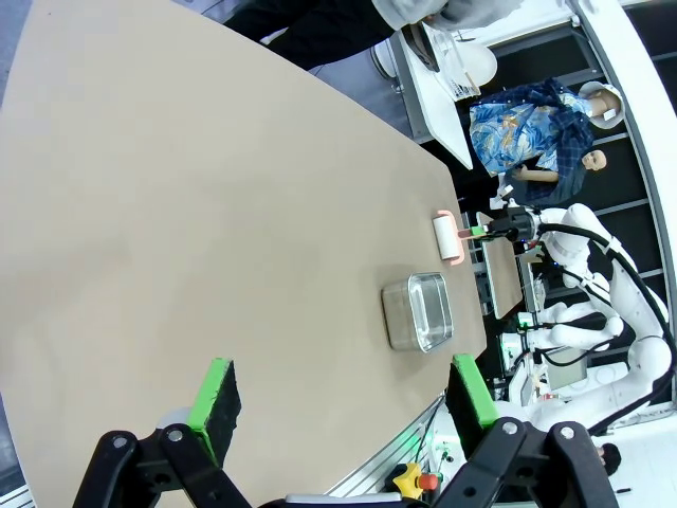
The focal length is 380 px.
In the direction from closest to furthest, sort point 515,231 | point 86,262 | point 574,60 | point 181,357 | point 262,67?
point 86,262 < point 181,357 < point 262,67 < point 515,231 < point 574,60

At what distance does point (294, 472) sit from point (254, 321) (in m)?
0.171

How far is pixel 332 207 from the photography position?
1.795 feet

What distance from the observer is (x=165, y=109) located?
1.086 feet

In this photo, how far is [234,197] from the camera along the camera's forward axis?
1.283ft

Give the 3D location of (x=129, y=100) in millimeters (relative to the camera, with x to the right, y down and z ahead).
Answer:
(-191, -147, 296)

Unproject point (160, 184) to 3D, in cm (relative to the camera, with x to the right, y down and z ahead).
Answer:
(-15.8, -6.7, 31.4)

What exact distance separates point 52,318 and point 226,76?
33.5cm

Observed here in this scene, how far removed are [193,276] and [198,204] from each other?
0.071 metres

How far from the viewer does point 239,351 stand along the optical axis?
351 millimetres

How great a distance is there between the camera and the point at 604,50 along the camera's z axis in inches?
134.12

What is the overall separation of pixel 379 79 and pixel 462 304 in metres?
2.974

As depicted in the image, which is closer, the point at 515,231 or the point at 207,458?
the point at 207,458

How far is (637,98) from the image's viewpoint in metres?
3.285

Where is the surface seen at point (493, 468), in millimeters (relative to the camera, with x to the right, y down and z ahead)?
(42, 56, 87)

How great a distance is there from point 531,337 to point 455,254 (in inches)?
53.07

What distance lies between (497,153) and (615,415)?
1451 millimetres

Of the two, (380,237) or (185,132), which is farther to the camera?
(380,237)

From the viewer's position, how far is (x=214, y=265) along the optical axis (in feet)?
1.150

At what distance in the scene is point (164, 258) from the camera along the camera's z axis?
30.5 cm

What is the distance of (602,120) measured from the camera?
154.9cm

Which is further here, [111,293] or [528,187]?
[528,187]

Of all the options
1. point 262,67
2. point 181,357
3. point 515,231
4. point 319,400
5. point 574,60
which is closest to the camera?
point 181,357
